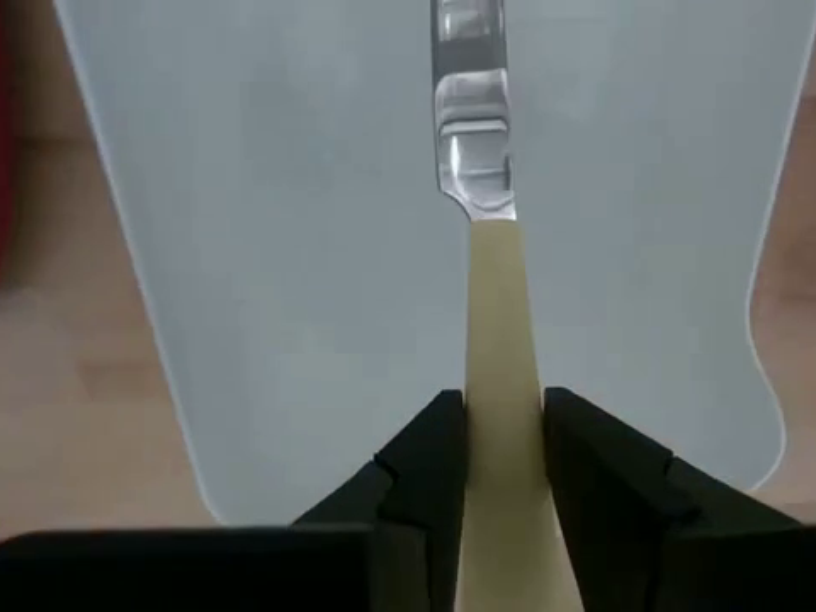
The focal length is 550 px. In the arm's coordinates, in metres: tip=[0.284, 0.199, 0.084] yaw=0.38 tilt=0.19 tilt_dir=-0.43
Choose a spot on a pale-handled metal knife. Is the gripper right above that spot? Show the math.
Pale-handled metal knife: at (485, 257)
Where the gripper would land: (499, 407)
Gap right in the image ≈ -0.002 m
Gap up in the image ≈ 0.029 m
Image right, in the arm's axes = (cos(yaw), sin(yaw)) = (cos(0.38), sin(0.38)) = (0.929, 0.371)
Image up, in the arm's axes = (-sin(yaw), cos(yaw)) = (-0.371, 0.929)
Move = gap right × image right + gap up × image up = -0.002 × (0.929, 0.371) + 0.029 × (-0.371, 0.929) = (-0.013, 0.026) m
Target = tip + move = (0.284, 0.199) + (-0.013, 0.026) = (0.271, 0.225) m
Distance to move = √((-0.013)² + 0.026²) = 0.029 m
Lined up (within 0.02 m)? 0.029 ≥ 0.02, so no
